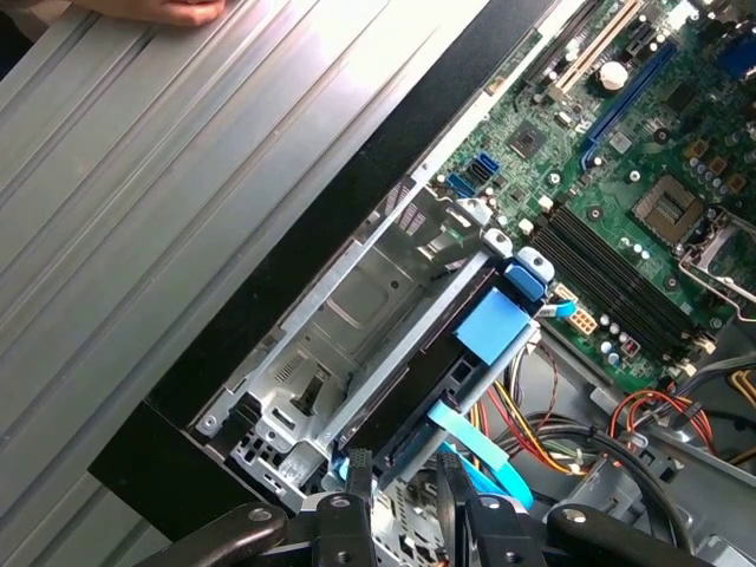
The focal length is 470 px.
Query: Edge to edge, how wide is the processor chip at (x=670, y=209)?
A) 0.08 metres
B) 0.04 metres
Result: B) 0.04 metres
